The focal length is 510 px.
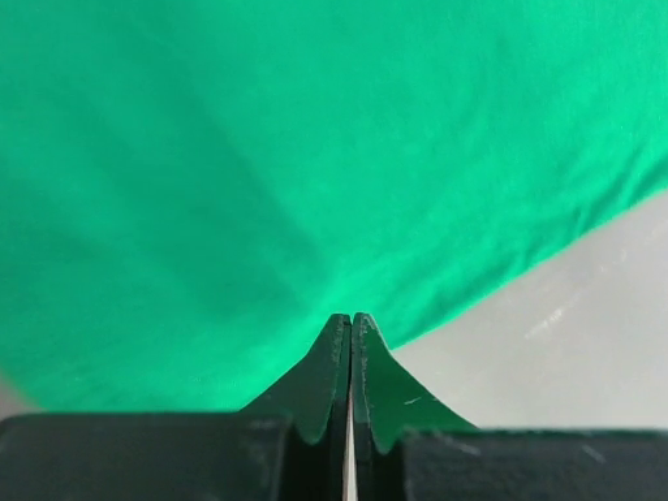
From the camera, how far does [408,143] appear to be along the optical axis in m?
0.166

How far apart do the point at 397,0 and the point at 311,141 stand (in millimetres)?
48

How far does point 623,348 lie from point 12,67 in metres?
0.268

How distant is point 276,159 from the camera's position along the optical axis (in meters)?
0.154

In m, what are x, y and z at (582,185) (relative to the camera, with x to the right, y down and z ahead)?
(0.098, -0.026, 0.197)

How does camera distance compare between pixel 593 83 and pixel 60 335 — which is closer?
pixel 60 335

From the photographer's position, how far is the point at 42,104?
129mm

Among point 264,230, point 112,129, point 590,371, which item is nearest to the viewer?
point 112,129

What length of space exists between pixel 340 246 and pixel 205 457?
0.459ft

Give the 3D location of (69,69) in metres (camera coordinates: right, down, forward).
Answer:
(-0.066, -0.045, 0.128)

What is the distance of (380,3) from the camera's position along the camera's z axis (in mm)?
147

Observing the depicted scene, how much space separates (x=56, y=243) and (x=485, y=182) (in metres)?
0.138

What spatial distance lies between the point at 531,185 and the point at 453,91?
50 mm

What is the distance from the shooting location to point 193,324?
0.163 meters

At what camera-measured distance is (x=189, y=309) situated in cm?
16.1

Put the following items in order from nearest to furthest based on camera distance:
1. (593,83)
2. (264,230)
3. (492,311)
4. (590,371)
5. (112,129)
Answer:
1. (112,129)
2. (264,230)
3. (593,83)
4. (492,311)
5. (590,371)

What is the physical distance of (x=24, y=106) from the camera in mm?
128

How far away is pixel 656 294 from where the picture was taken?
23.9 cm

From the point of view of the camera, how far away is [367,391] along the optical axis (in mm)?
88

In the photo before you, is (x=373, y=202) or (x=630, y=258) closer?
(x=373, y=202)

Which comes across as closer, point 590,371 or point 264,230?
point 264,230

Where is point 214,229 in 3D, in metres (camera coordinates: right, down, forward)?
(-0.036, -0.006, 0.155)

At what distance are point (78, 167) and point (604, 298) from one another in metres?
0.217
